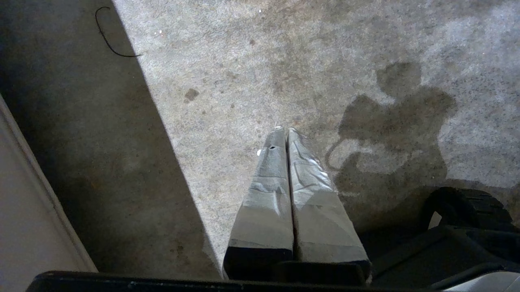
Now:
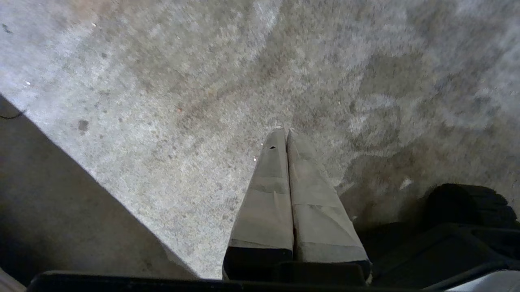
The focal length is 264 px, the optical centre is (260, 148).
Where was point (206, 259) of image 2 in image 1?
out of view
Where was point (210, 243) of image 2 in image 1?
out of view
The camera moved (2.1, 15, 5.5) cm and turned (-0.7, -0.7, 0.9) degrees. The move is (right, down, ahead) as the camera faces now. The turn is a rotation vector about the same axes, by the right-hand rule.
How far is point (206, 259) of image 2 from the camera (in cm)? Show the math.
Match in image 1: out of view, so can't triangulate
Estimated depth ≈ 55.7 cm
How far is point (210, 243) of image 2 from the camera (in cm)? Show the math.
Match in image 1: out of view, so can't triangulate
Estimated depth ≈ 54.5 cm
